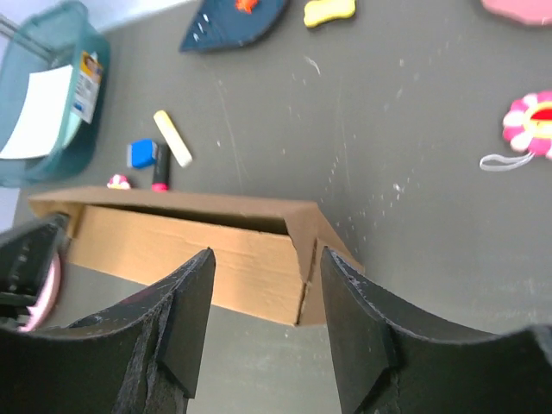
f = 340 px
Operator: Estimate the distance between the camera and point (126,103).
Options: 231 cm | 64 cm | 34 cm | 122 cm
Robot: 64 cm
Operator: What distance is point (467,379) from the camera at?
Options: 5 cm | 8 cm
Robot: 5 cm
Operator: Which is closer to the camera if you compare point (234,124) and point (517,52)?
Options: point (234,124) | point (517,52)
Robot: point (517,52)
